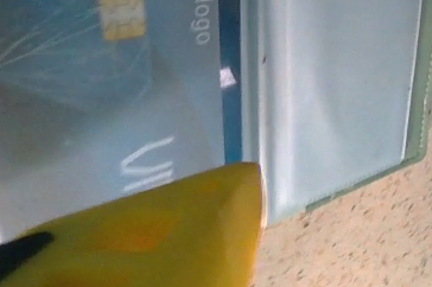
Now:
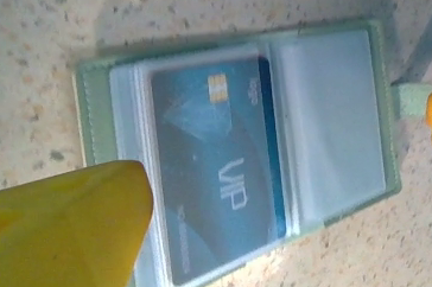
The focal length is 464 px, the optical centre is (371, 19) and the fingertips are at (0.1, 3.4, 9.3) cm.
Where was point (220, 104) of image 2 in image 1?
[127, 45]
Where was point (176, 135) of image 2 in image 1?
[21, 103]
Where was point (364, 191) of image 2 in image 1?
[372, 162]
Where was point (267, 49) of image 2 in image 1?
out of view
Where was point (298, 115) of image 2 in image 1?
[286, 56]
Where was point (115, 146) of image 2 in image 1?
out of view
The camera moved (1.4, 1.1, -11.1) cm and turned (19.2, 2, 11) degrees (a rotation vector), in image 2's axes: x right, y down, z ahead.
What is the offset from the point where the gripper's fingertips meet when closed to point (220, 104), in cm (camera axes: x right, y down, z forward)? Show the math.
In image 1: (127, 45)
Lens distortion: small
Corrected for the turn = (127, 45) rotated by (-19.2, -2, -11) degrees = (107, 268)
Shift in y = 268 - 104 = 164 px
Pixels from centre = 268 - 19 = 249 px
Depth = (focal length * move down - pixels from centre * move ahead) / shift = (464 * 1.1 - 249 * (-11.1)) / 164 = (510.4 - (-2763.9)) / 164 = 3274.3 / 164 = 20.0 cm
Right of the camera = (x - centre x) * depth / focal length = (220 - 371) * 20.0 / 464 = -6.5 cm
Down from the camera = (y - centre y) * depth / focal length = (104 - 19) * 20.0 / 464 = 3.7 cm
From the fingertips = (right, down, depth) - fingertips = (-6.5, 3.7, 20.0) - (0.1, 3.4, 9.3) = (-6.6, 0.3, 10.7) cm
Between the fingers? no
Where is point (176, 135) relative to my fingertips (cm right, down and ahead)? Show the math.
In image 1: (21, 103)
Lens distortion: small
Corrected for the turn = (21, 103) rotated by (-19.2, -2, -11) degrees = (-22, 371)
Shift in y = 371 - 135 = 236 px
Pixels from centre = 371 - 19 = 352 px
Depth = (focal length * move down - pixels from centre * move ahead) / shift = (464 * 1.1 - 352 * (-11.1)) / 236 = (510.4 - (-3907.2)) / 236 = 4417.6 / 236 = 18.7 cm
Right of the camera = (x - centre x) * depth / focal length = (176 - 371) * 18.7 / 464 = -7.9 cm
Down from the camera = (y - centre y) * depth / focal length = (135 - 19) * 18.7 / 464 = 4.7 cm
From the fingertips = (right, down, depth) - fingertips = (-7.9, 4.7, 18.7) - (0.1, 3.4, 9.3) = (-8.0, 1.3, 9.4) cm
Between the fingers? no
